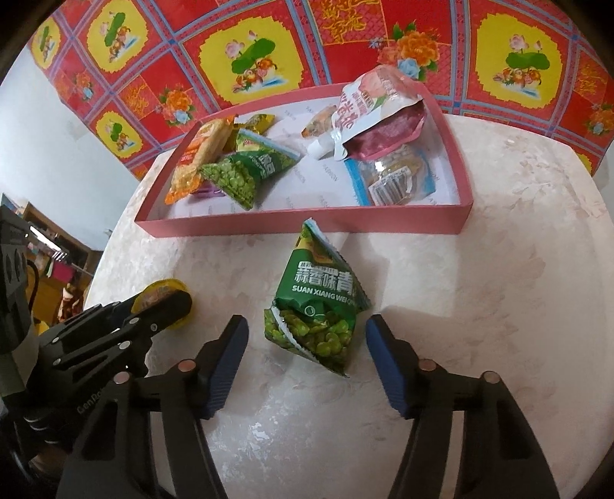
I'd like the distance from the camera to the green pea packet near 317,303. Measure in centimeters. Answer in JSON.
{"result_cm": 10.2}
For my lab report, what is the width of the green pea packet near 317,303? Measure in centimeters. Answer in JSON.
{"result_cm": 4.2}
